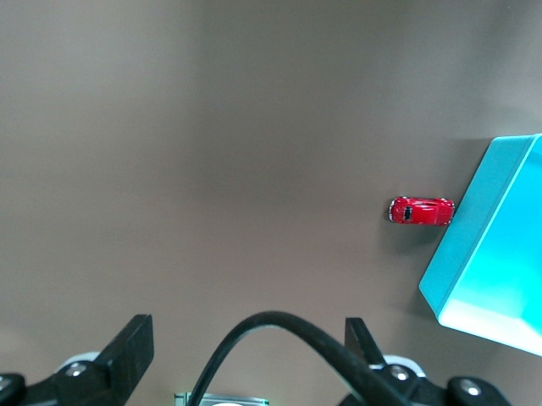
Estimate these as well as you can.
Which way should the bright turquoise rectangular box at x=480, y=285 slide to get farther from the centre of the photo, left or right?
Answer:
Right.
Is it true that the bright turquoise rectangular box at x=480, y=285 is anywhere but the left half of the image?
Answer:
Yes.
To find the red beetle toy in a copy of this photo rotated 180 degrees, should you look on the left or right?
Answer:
Left.
